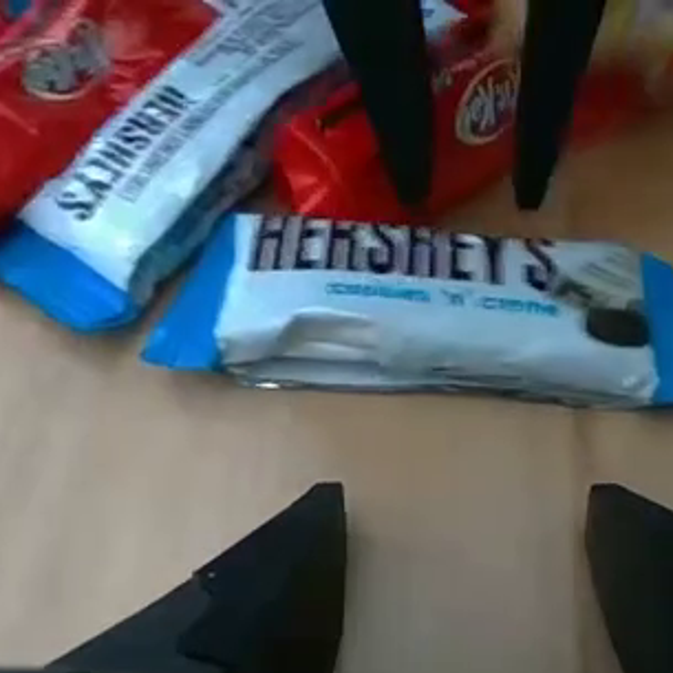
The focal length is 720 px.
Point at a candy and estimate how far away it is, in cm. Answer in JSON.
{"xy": [332, 305], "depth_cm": 11.1}
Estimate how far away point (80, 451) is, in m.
0.113
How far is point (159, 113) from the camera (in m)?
0.127
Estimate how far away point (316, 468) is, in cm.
11.3
